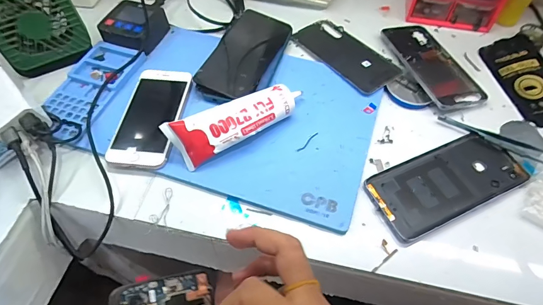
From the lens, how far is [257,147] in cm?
39.8

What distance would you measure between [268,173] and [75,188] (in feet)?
0.680

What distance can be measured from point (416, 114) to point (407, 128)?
0.095 feet

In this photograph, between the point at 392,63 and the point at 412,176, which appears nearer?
the point at 412,176

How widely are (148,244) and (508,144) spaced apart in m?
0.449

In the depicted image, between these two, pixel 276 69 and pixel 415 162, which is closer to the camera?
pixel 415 162

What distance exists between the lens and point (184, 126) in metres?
0.364

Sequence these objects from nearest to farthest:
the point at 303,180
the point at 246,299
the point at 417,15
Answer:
the point at 246,299
the point at 303,180
the point at 417,15

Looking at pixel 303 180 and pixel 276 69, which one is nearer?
pixel 303 180

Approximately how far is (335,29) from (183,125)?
0.295 metres

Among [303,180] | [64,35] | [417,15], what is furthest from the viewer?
[417,15]

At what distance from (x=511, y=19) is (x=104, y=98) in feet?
2.014

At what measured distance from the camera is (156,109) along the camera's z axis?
45.8 centimetres

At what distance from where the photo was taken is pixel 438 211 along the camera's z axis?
356mm

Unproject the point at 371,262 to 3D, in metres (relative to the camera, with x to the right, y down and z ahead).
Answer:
(0.097, 0.106, 0.340)

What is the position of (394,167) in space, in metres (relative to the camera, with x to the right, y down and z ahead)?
(0.137, 0.017, 0.390)

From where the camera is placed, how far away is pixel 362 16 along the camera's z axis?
1.847ft

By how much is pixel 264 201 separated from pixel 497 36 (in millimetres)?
444

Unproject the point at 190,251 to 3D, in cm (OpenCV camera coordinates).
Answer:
(-10.2, 12.5, 45.5)

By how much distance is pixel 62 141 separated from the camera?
40.6cm

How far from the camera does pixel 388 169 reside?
0.389m

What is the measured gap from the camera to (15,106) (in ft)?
1.256

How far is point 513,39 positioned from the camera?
1.650 feet
